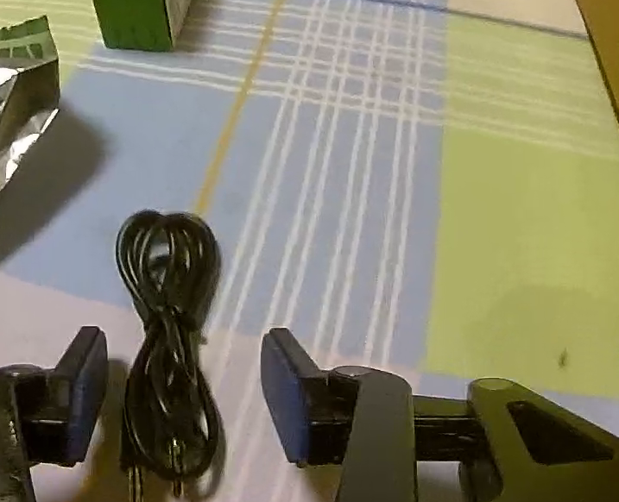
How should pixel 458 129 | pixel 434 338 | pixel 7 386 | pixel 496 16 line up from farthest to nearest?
pixel 496 16 > pixel 458 129 > pixel 434 338 > pixel 7 386

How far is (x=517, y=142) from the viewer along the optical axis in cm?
22.8

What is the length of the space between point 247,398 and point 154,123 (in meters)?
0.11

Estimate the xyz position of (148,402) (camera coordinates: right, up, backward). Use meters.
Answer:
(-0.039, -0.039, -0.157)

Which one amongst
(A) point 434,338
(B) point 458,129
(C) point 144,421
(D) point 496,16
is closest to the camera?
(C) point 144,421

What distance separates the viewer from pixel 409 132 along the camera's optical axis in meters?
0.23

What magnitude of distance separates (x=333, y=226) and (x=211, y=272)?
4.2cm

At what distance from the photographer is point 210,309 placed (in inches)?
7.13

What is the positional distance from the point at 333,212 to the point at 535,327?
2.87 inches

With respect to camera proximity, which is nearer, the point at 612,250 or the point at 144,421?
the point at 144,421

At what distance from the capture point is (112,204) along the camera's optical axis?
0.659 ft

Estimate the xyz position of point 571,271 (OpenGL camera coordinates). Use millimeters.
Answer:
(85, -8, -198)

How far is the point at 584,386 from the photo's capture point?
0.17 meters

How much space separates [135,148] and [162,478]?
0.377ft

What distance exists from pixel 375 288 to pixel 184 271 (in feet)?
0.18

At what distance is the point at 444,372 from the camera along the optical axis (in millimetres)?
176

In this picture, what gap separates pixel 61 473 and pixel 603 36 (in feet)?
0.85

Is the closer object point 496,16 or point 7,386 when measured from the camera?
point 7,386

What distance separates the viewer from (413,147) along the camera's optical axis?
22.3 cm

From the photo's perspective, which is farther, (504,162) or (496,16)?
(496,16)

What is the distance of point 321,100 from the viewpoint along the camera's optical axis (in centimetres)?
23.4

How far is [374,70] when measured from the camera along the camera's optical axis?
0.808 feet

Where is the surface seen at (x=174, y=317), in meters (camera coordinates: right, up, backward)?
(-0.035, -0.018, -0.169)
